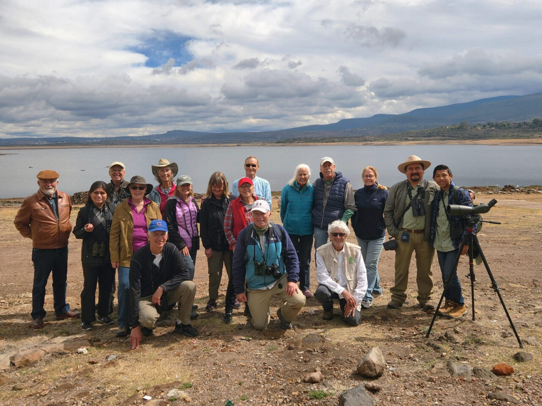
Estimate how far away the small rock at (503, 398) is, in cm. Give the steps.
Endpoints: (487, 395), (520, 401)
Real size ≈ 29.9 cm
Apparent size = sqrt((520 - 487)^2 + (401 - 395)^2) = 34 px
Focal length ≈ 390 px
Depth = focal length * real size / apparent size = 390 * 29.9 / 34 = 343.0 cm
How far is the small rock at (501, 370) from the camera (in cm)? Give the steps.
Endpoints: (491, 370), (514, 370)
Real size ≈ 22.9 cm
Apparent size = 514 - 491 = 23 px
Depth = focal length * real size / apparent size = 390 * 22.9 / 23 = 388.3 cm
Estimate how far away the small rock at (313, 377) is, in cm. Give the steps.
Endpoints: (303, 379), (322, 375)
Real size ≈ 19.6 cm
Apparent size = sqrt((322 - 303)^2 + (379 - 375)^2) = 19 px
Depth = focal length * real size / apparent size = 390 * 19.6 / 19 = 402.3 cm
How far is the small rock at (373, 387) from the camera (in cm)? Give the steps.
Endpoints: (363, 383), (380, 390)
Real size ≈ 17.4 cm
Apparent size = sqrt((380 - 363)^2 + (390 - 383)^2) = 18 px
Depth = focal length * real size / apparent size = 390 * 17.4 / 18 = 377.0 cm
